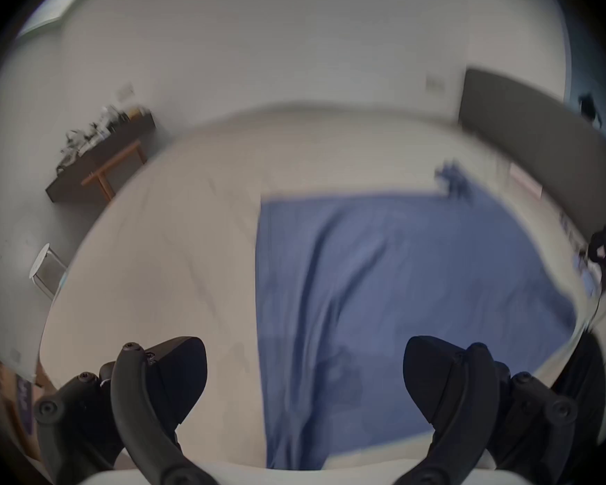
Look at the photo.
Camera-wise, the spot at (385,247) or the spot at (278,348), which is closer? the spot at (278,348)
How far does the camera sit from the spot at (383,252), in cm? 29.9 centimetres
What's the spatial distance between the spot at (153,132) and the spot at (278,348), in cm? 167.5 centimetres
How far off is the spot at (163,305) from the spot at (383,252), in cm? 35.9 centimetres
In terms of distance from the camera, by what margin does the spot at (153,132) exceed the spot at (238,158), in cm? 45.6 centimetres
